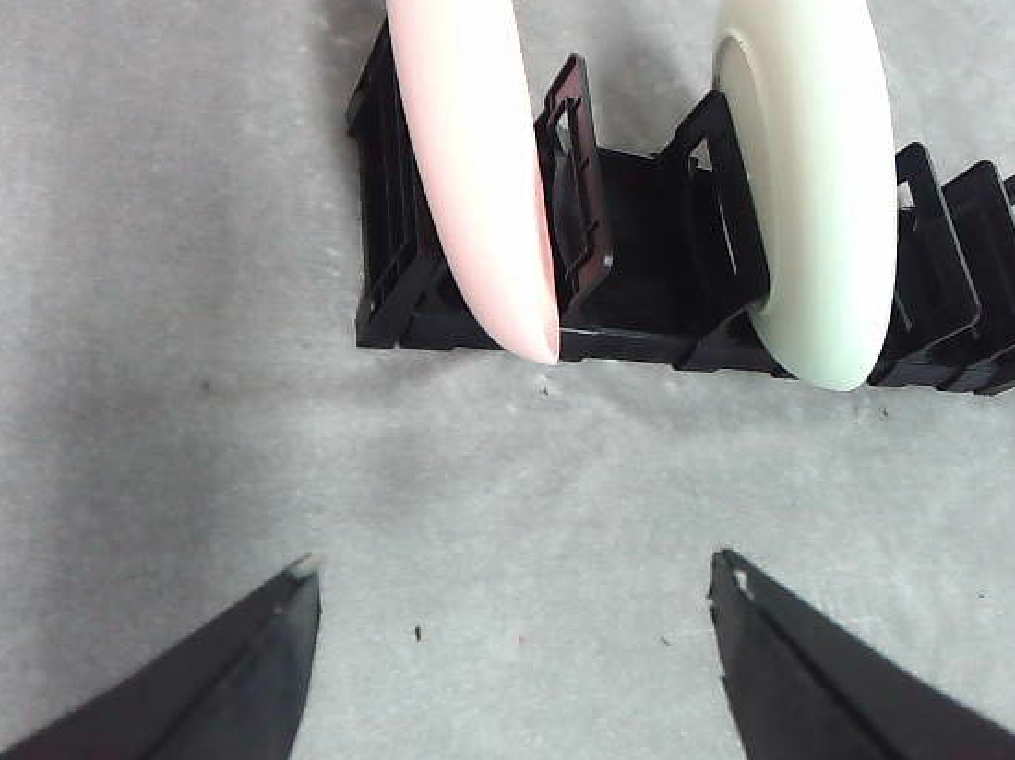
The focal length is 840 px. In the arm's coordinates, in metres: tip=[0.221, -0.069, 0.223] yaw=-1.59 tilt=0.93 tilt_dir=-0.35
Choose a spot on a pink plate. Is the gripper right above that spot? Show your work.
Pink plate: pixel (465, 120)
Going straight down, the gripper lands at: (283, 732)
Gap right in the picture ≈ 0.008 m
Gap up in the picture ≈ 0.151 m
Picture right, in the arm's axes = (cos(yaw), sin(yaw)) = (cos(-1.59), sin(-1.59)) = (-0.019, -1.000)
Picture up, in the arm's axes = (-sin(yaw), cos(yaw)) = (1.000, -0.019)
Move = gap right · picture right + gap up · picture up = 0.008 · (-0.019, -1.000) + 0.151 · (1.000, -0.019) = (0.151, -0.011) m
Goal = tip + move = (0.221, -0.069) + (0.151, -0.011) = (0.372, -0.080) m
Length of the move = √(0.151² + (-0.011)²) = 0.151 m
Lined up (within 0.02 m)? 0.151 ≥ 0.02, so no
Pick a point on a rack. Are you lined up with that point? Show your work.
Rack: pixel (654, 249)
Going straight down, the gripper lands at: (283, 732)
Gap right in the picture ≈ 0.152 m
Gap up in the picture ≈ 0.230 m
Picture right, in the arm's axes = (cos(yaw), sin(yaw)) = (cos(-1.59), sin(-1.59)) = (-0.019, -1.000)
Picture up, in the arm's axes = (-sin(yaw), cos(yaw)) = (1.000, -0.019)
Move = gap right · picture right + gap up · picture up = 0.152 · (-0.019, -1.000) + 0.230 · (1.000, -0.019) = (0.227, -0.156) m
Goal = tip + move = (0.221, -0.069) + (0.227, -0.156) = (0.448, -0.225) m
Length of the move = √(0.227² + (-0.156)²) = 0.275 m
Lined up (within 0.02 m)? 0.275 ≥ 0.02, so no
